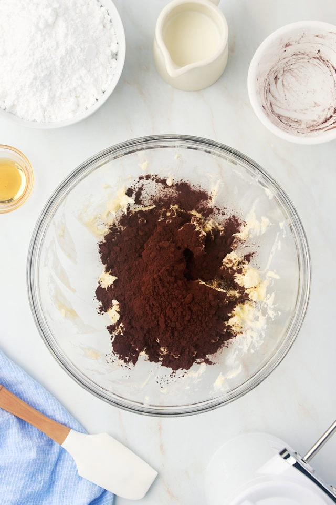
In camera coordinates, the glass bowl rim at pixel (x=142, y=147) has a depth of 19.7 inches.
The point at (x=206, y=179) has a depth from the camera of 20.1 inches.
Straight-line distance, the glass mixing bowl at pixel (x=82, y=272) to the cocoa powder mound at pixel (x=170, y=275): 3.9 inches.
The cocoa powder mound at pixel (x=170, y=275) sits 17.9 inches from the camera.
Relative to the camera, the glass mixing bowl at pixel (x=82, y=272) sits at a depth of 20.2 inches.
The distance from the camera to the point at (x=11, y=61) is 18.4 inches.
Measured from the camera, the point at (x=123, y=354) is 19.4 inches away.
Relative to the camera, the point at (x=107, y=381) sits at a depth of 19.8 inches.
